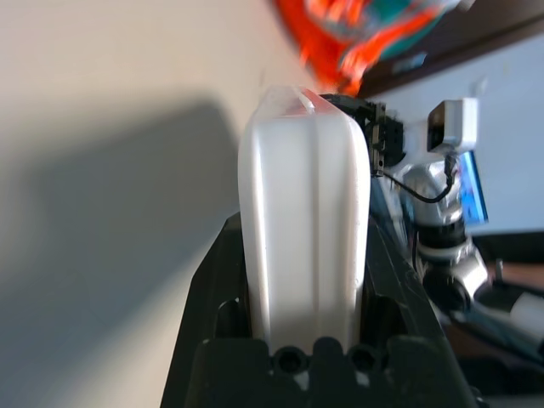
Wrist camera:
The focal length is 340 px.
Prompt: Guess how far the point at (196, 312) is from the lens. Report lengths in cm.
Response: 8

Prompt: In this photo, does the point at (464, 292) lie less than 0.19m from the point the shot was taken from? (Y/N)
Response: N

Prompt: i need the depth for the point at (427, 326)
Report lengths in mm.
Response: 72

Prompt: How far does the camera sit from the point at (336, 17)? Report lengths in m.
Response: 0.48

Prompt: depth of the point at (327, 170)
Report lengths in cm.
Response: 8

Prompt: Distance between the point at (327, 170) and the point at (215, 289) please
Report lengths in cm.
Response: 4

